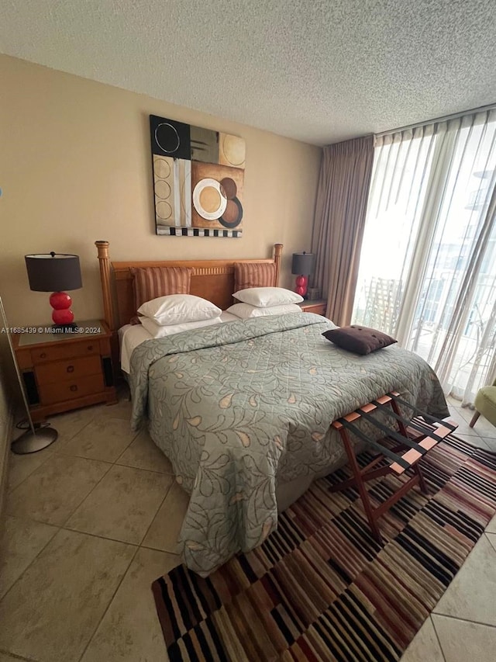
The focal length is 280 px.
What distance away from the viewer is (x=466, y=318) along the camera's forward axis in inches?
100

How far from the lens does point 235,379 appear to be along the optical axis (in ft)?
5.21

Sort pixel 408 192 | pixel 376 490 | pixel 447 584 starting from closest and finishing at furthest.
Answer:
pixel 447 584 < pixel 376 490 < pixel 408 192

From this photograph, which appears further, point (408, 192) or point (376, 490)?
point (408, 192)

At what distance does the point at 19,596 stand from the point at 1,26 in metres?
2.84

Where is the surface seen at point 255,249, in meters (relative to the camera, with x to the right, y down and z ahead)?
(0.09, -0.98, 3.36)

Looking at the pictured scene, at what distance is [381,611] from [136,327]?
2292mm

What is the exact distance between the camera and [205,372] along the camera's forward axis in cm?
164

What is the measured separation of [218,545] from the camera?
1201mm

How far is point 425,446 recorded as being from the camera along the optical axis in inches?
58.1

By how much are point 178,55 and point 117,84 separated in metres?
0.73

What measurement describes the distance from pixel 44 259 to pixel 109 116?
1.31m

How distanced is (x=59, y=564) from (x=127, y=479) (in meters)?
0.49

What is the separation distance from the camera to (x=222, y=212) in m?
2.93

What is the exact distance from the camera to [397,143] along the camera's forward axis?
2824mm

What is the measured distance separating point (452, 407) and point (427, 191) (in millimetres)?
2070

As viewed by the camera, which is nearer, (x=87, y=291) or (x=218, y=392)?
(x=218, y=392)

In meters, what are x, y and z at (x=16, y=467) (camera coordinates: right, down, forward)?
(-1.47, 0.87, 1.77)

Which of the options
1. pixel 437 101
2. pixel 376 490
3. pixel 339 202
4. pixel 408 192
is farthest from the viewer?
pixel 339 202

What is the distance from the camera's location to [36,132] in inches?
78.7

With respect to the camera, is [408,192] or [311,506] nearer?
[311,506]

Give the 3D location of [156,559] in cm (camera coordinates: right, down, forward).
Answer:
(-43, 107, 130)

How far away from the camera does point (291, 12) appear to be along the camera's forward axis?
138 centimetres
